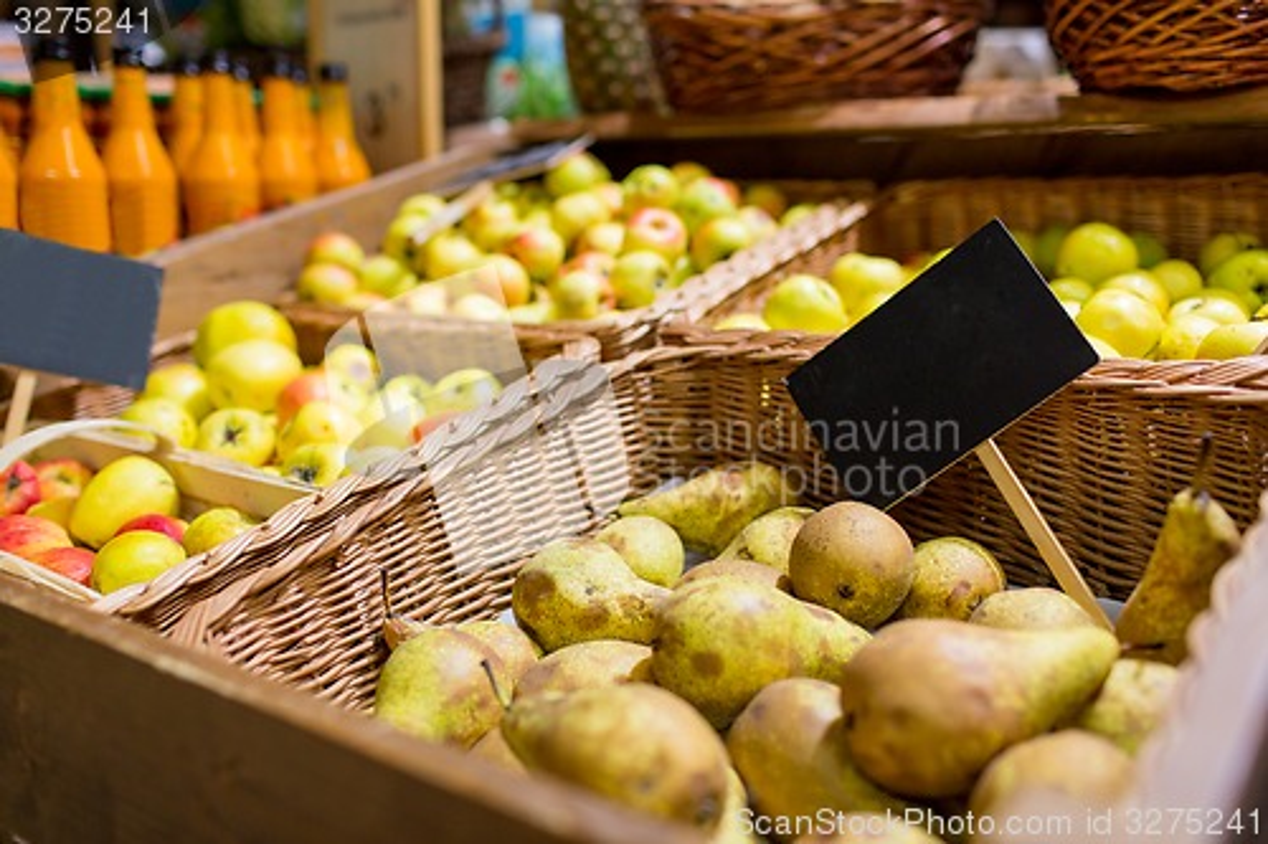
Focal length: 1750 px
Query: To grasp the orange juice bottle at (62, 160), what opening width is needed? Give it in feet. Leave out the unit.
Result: 0.3
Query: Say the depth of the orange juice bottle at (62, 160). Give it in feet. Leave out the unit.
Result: 5.8
